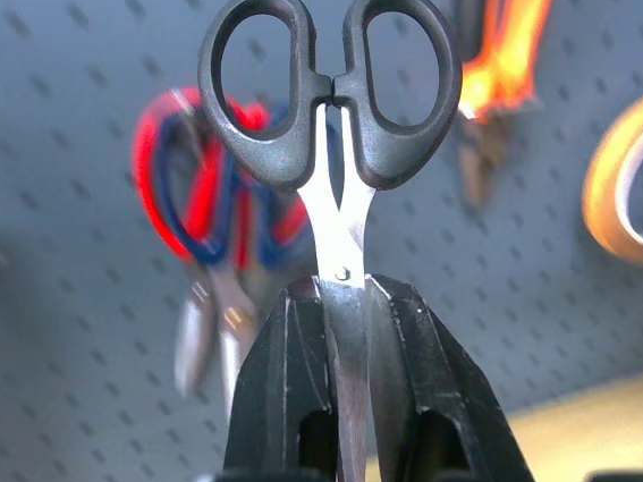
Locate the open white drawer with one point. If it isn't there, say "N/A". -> N/A
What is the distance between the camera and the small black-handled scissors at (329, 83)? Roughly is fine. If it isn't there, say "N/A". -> approximately 11 cm
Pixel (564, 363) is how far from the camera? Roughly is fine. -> approximately 36 cm
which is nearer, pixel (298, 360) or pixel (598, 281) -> pixel (298, 360)
